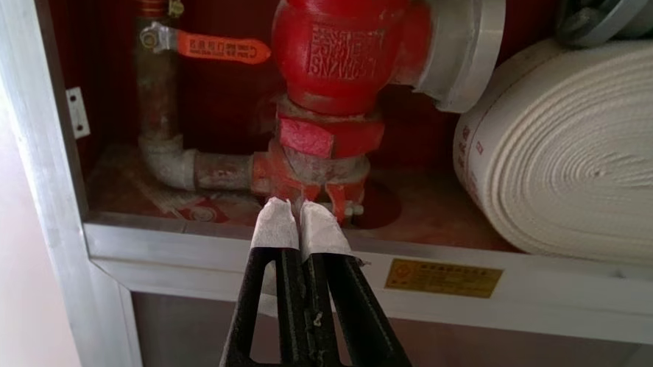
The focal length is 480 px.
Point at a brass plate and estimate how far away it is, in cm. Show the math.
Position in the image: (442, 279)
Endpoints: (388, 273), (497, 284)
Size in the image = √((497 − 388)² + (284 − 273)²) = 110 px
Actual size ≈ 9.3 cm
Depth = focal length × actual size ÷ size in the image = 480 × 9.3 ÷ 110 = 40.6 cm
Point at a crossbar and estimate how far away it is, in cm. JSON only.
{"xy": [555, 293], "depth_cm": 40.6}
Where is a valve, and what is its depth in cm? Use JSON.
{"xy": [349, 40], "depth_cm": 33.8}
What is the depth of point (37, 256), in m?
0.760
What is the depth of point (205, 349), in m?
0.508
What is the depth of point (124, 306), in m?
0.477
